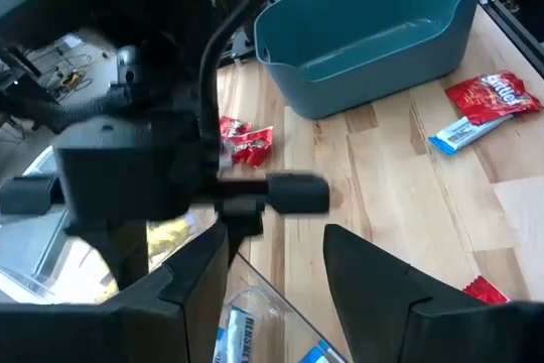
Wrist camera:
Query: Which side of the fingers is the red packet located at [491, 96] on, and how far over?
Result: 27.0 centimeters right
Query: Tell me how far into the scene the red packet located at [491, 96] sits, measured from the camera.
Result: 37.7 centimeters
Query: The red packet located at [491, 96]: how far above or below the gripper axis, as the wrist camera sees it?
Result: 2.3 centimeters up
